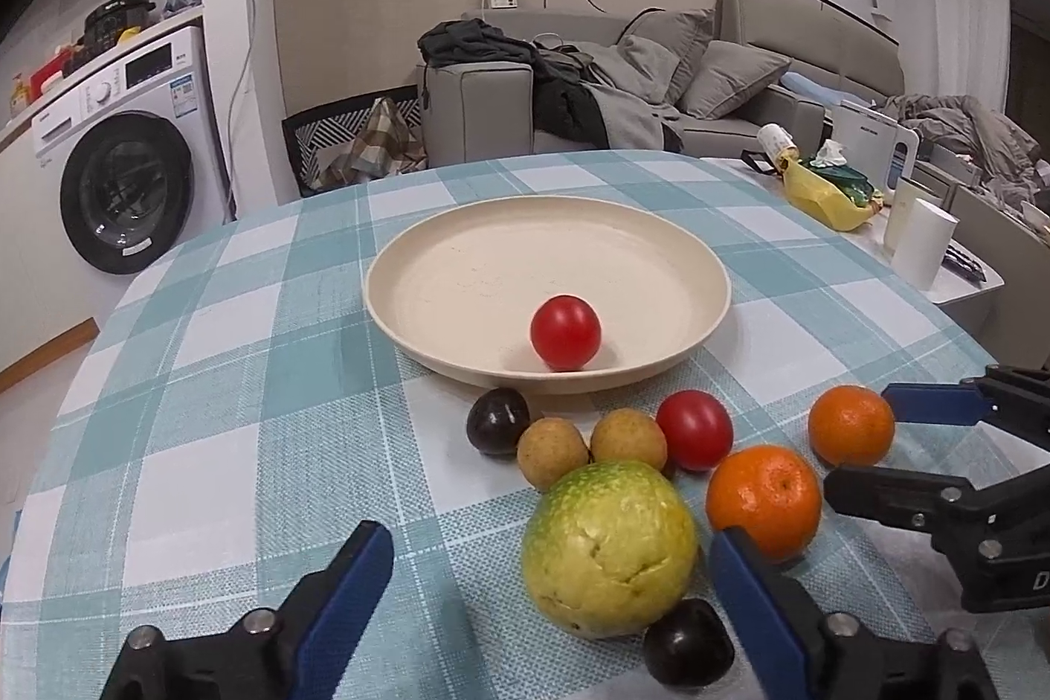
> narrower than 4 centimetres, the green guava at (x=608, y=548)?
No
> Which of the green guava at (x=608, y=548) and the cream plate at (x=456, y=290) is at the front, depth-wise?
The green guava
